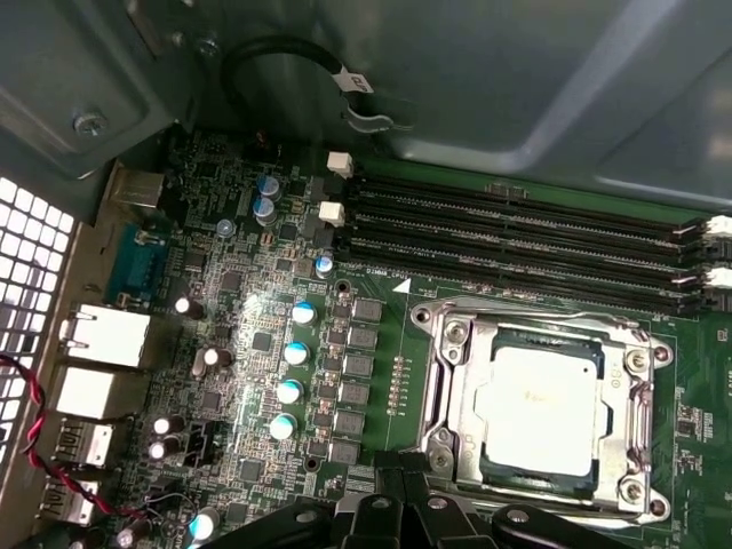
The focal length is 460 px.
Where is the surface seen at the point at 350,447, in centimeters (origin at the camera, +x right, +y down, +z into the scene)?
(-0.5, 5.8, 15.8)

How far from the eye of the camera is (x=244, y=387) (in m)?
0.168

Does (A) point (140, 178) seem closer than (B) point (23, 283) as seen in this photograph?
No

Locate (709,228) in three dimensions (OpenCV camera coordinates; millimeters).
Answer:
(131, -20, 170)

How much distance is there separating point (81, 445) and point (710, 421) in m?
0.226

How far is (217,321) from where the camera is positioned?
17.3 cm

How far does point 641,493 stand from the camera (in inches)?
6.25

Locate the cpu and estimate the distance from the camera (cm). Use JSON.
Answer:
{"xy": [540, 407], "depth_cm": 16.2}

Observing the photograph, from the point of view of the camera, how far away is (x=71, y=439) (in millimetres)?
148

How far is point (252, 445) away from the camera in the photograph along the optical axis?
16.4 cm

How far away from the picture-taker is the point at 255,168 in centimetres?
18.6

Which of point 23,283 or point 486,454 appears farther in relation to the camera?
point 486,454

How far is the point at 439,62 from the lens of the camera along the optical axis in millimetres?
137

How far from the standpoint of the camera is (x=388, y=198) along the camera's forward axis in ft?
0.600

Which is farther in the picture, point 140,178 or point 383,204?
point 383,204

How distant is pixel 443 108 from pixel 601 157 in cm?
6.1

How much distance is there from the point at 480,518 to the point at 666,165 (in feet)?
0.461

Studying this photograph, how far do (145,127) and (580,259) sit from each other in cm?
16.1
